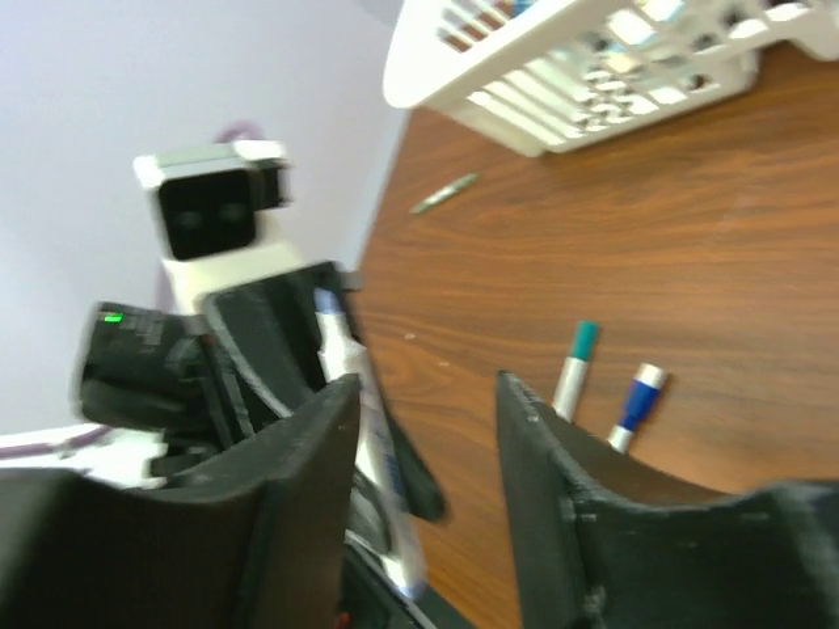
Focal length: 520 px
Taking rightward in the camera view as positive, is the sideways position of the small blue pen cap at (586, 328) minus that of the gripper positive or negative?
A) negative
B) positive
B
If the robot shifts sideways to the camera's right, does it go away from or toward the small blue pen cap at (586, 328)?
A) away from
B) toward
B
